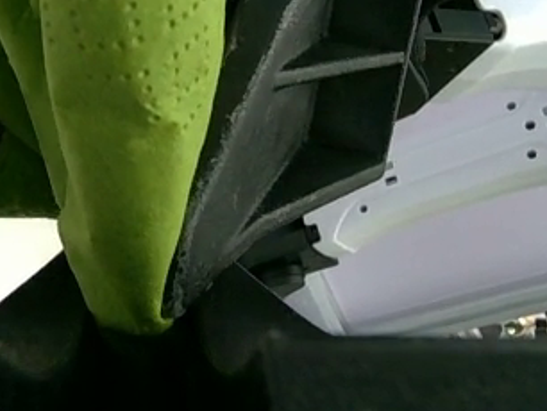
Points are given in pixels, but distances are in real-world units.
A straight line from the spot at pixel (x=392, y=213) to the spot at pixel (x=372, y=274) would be 0.401 m long.
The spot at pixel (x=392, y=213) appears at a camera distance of 0.490 m.
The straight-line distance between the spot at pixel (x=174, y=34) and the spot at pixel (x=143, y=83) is 0.006 m.
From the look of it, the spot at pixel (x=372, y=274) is 0.882 m from the camera.
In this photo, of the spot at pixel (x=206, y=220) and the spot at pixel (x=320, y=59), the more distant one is the spot at pixel (x=320, y=59).
